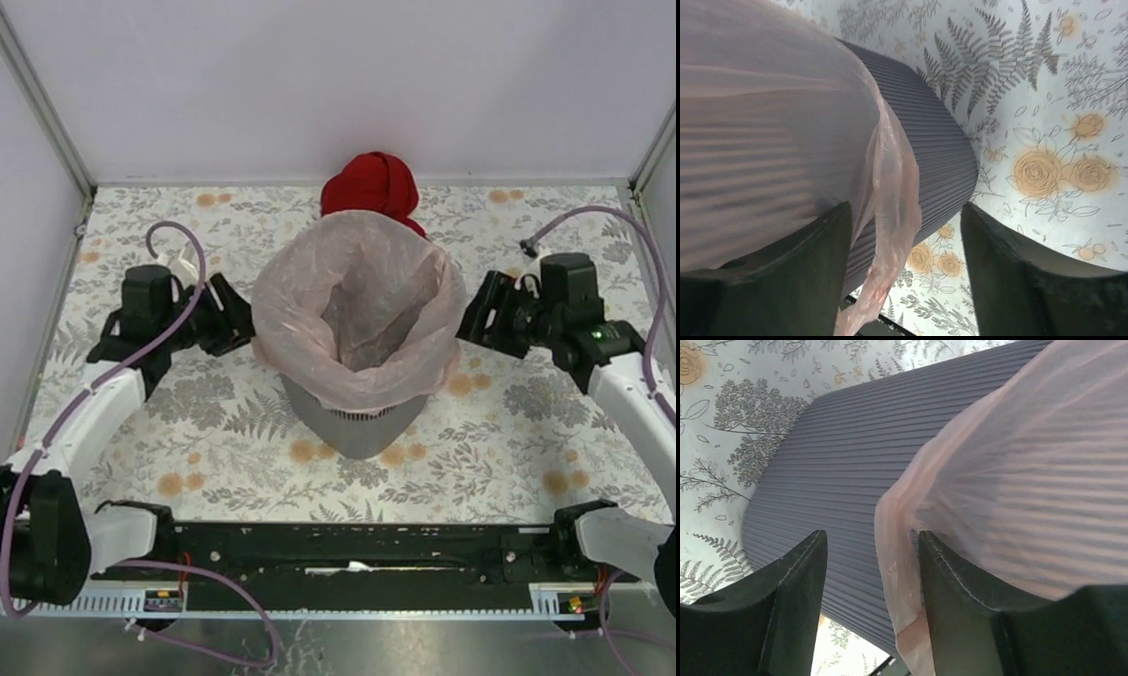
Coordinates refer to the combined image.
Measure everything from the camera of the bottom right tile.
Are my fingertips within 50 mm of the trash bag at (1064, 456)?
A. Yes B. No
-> B.
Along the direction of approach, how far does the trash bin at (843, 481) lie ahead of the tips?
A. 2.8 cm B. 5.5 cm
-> B.
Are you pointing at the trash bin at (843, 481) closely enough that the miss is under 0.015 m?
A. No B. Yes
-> A.
